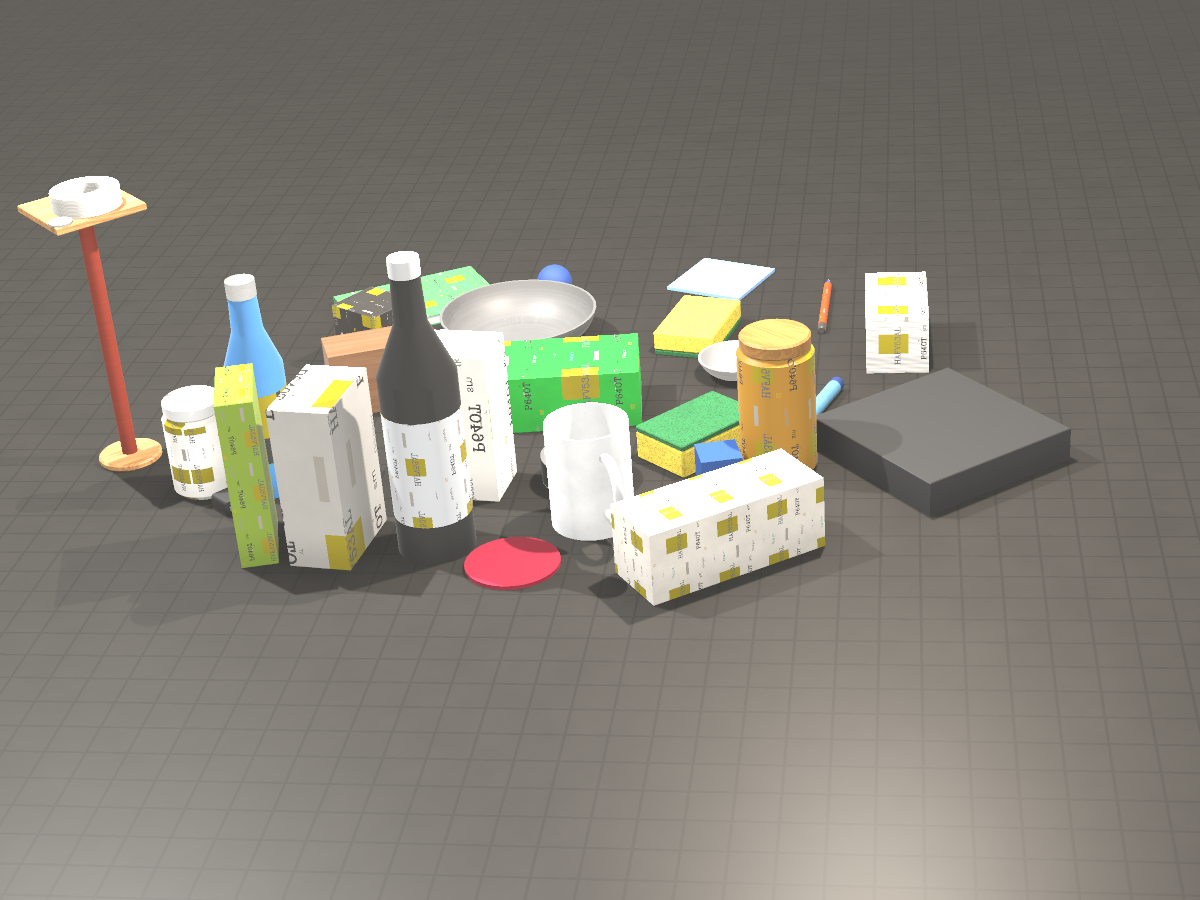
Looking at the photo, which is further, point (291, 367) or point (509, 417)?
point (291, 367)

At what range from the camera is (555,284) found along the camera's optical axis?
2467 mm

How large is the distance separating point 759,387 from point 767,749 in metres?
0.46

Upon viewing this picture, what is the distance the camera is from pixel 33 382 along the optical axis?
2.43 meters

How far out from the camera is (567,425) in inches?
79.96

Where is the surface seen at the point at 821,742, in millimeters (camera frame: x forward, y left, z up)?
(1688, -180, -238)

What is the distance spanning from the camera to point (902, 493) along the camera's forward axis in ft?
6.66

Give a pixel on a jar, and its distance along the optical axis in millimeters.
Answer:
[193,442], 2100 millimeters

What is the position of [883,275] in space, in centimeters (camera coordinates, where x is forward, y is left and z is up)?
(235.5, -32.1, 19.8)

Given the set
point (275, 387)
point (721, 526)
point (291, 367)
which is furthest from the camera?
point (291, 367)

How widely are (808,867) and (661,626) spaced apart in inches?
14.20

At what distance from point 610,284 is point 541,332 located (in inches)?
6.39

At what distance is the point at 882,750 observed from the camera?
5.487 ft

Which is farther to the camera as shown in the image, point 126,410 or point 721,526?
point 126,410

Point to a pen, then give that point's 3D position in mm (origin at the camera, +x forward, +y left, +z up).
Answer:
(824, 307), at (2433, -263, 167)

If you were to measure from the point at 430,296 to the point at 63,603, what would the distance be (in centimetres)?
72.4

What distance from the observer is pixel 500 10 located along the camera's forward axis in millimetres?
3709

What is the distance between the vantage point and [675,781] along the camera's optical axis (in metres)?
1.66

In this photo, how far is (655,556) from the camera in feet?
6.13
